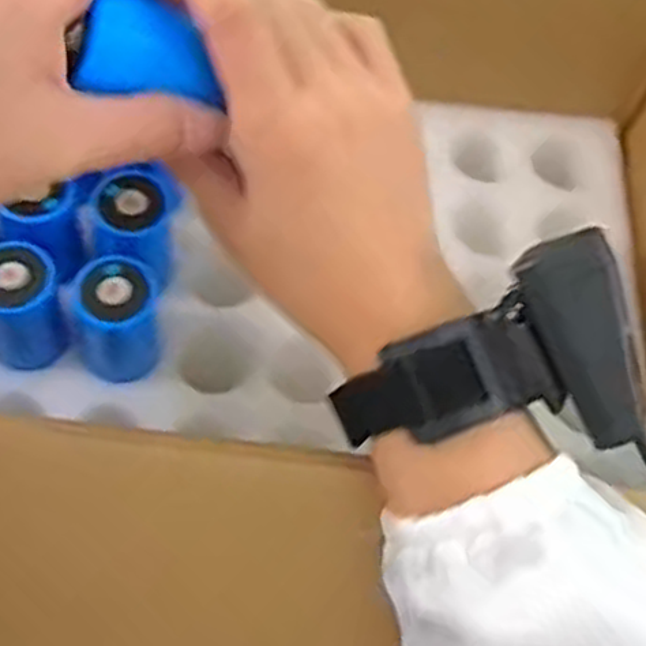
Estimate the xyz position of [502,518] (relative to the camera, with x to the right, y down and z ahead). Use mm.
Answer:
(56, 62, 313)

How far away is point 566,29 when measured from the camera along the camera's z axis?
54.9 centimetres

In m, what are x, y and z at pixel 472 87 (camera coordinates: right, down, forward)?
(0.089, -0.143, 0.586)

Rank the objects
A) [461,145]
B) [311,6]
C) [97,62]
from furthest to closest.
[461,145]
[311,6]
[97,62]

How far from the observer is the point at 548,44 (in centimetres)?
55.9

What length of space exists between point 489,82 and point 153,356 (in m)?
0.27

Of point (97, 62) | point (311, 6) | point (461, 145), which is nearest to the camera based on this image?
point (97, 62)

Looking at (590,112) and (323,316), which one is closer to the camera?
(323,316)

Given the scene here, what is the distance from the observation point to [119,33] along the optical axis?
30.3cm

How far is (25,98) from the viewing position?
281 mm

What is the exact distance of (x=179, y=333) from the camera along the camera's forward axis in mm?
499

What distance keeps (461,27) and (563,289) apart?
270 mm

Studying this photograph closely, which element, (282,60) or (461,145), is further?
(461,145)

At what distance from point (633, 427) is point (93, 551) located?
0.20 meters

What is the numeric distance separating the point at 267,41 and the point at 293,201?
52 mm

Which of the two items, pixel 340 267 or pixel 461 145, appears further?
pixel 461 145

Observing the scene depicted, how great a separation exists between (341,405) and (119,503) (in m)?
0.10

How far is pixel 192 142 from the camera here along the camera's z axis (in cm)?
32.3

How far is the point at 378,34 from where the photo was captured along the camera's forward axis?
0.35m

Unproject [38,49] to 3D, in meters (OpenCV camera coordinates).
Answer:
(-0.085, -0.082, 0.276)

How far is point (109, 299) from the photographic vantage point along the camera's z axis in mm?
439

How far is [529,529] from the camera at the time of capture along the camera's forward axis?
0.31 meters

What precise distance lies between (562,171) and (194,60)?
0.32m
